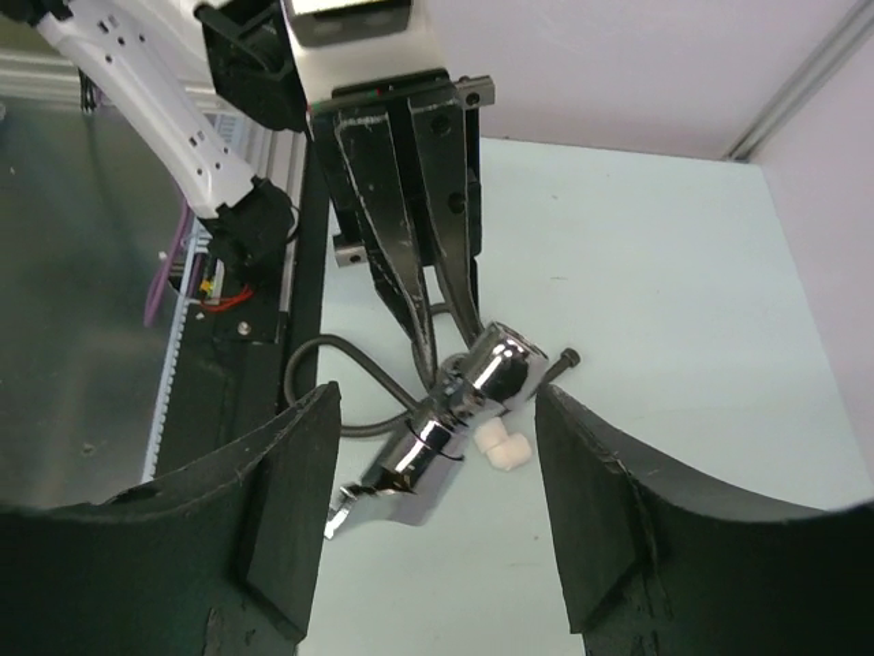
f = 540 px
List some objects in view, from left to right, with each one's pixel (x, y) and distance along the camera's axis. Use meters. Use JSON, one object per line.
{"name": "white plastic pipe fitting", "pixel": [504, 451], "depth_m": 0.584}
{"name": "black bolt", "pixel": [570, 358], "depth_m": 0.664}

